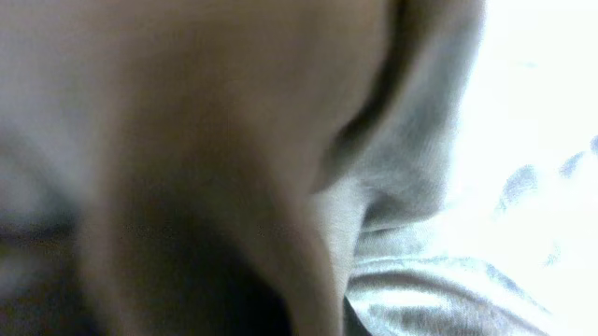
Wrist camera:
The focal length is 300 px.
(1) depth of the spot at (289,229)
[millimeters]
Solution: 114mm
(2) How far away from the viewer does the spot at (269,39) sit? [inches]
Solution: 4.5in
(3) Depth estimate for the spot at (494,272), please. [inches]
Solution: 5.7in
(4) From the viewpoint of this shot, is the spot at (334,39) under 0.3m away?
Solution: yes
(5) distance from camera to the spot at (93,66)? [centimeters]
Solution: 10.3cm
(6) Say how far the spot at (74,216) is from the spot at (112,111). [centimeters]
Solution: 4.1cm
